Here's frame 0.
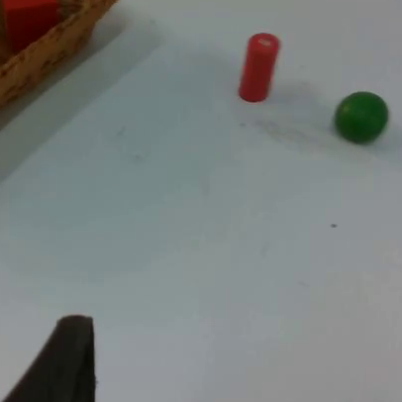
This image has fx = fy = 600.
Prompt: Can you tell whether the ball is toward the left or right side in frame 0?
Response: right

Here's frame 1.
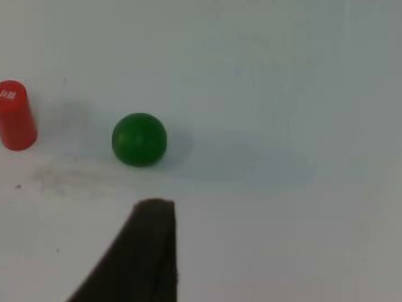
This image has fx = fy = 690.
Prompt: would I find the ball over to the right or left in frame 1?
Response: left

